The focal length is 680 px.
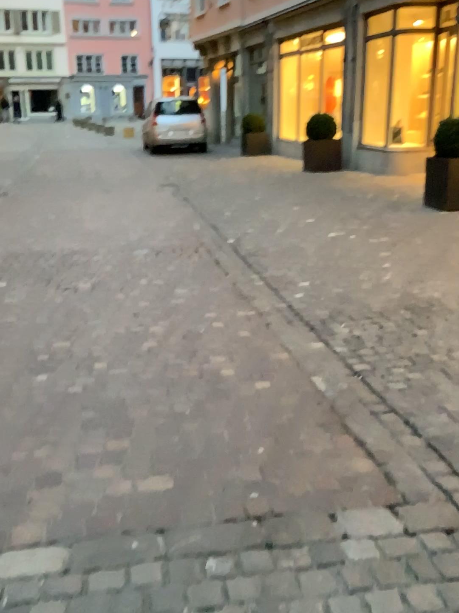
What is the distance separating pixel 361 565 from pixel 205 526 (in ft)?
1.62

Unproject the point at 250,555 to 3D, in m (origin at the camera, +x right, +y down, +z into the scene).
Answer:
(0.06, 0.73, 1.99)

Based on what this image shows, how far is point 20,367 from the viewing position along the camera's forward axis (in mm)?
3501

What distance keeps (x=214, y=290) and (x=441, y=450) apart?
2.60m

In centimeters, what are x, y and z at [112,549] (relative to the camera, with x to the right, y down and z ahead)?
(-35, 73, 202)

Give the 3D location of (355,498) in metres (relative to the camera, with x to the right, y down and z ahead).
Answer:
(0.43, 0.65, 2.29)

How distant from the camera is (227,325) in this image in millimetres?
4155

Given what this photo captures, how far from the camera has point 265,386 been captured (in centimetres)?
323

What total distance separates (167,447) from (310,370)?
3.44ft

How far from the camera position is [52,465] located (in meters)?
2.52

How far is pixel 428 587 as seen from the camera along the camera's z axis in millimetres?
1861

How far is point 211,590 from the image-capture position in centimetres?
185

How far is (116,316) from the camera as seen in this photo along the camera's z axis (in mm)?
4364

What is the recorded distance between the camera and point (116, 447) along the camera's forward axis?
266 centimetres

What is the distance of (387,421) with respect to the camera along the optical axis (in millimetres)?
2879

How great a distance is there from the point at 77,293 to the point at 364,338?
6.99 feet
